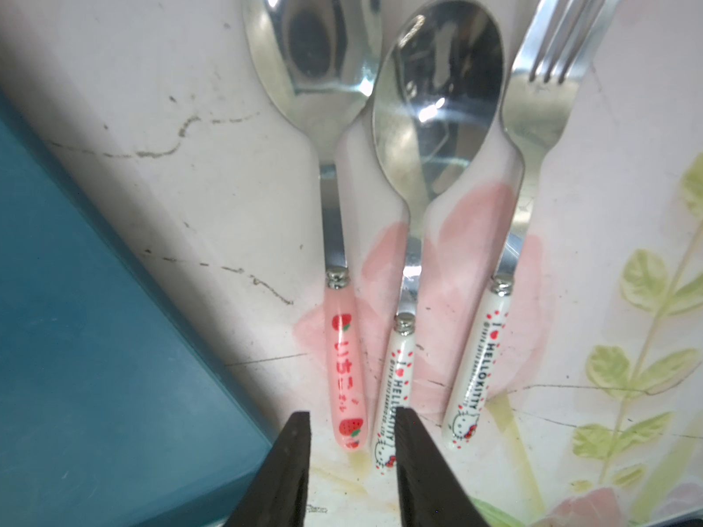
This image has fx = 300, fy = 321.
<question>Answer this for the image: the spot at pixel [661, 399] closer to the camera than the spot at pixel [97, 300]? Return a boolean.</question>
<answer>false</answer>
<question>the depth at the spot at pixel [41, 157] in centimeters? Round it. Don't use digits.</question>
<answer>eight centimetres</answer>
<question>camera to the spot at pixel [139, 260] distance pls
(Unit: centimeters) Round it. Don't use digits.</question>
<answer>ten centimetres</answer>
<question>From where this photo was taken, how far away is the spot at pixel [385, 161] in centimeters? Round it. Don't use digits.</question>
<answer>ten centimetres</answer>
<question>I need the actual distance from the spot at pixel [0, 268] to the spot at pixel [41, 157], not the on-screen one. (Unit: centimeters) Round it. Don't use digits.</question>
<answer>five centimetres</answer>
